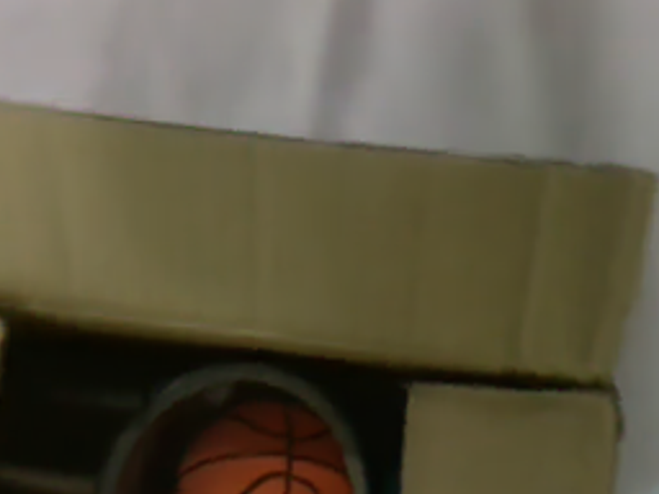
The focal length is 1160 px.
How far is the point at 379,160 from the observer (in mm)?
256

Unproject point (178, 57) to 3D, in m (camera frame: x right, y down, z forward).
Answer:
(-0.055, -0.070, 0.437)

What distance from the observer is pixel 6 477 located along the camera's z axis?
414 millimetres

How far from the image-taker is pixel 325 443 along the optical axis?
36.6cm

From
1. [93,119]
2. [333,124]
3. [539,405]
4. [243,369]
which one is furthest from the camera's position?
[333,124]

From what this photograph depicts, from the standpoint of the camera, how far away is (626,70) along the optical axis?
0.423 meters

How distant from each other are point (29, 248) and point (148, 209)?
0.103 feet

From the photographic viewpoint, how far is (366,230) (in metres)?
0.265

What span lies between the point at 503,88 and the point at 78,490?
20.9cm

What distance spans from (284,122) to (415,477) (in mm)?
177

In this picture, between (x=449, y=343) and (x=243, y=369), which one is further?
(x=243, y=369)

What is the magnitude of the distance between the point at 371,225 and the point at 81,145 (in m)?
0.067

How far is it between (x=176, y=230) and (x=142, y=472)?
12.7 cm

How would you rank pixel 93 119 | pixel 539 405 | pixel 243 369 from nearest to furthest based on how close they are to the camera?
1. pixel 93 119
2. pixel 539 405
3. pixel 243 369

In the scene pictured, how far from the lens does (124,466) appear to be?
0.362 metres

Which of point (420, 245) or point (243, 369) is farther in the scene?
point (243, 369)

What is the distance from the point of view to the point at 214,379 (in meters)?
0.367

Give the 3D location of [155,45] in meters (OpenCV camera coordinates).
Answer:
(-0.064, -0.074, 0.438)

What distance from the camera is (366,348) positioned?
0.923 feet

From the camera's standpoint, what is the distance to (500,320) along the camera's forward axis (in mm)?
272

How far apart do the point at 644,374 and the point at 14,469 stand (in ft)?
0.741

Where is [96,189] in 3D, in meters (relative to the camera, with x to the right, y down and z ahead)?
(-0.052, -0.013, 0.268)

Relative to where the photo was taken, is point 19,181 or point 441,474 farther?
point 441,474
